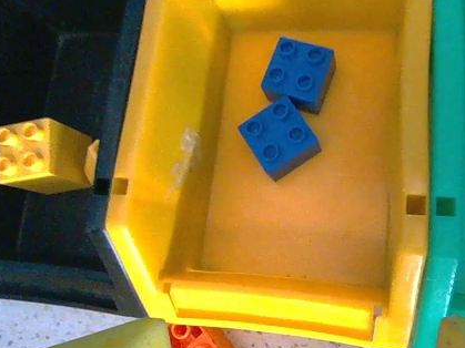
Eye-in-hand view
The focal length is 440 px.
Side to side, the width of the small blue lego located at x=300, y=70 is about 3 centimeters.
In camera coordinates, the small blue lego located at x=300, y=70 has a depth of 23 centimeters.
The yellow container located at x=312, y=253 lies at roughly 23 centimeters from the camera.
